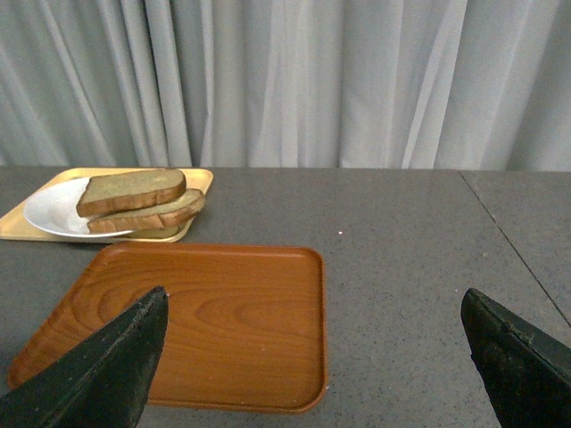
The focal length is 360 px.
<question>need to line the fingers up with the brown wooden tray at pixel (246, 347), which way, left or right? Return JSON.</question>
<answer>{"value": "left"}</answer>
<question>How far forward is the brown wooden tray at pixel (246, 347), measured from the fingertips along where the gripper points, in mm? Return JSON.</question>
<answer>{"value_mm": 176}</answer>
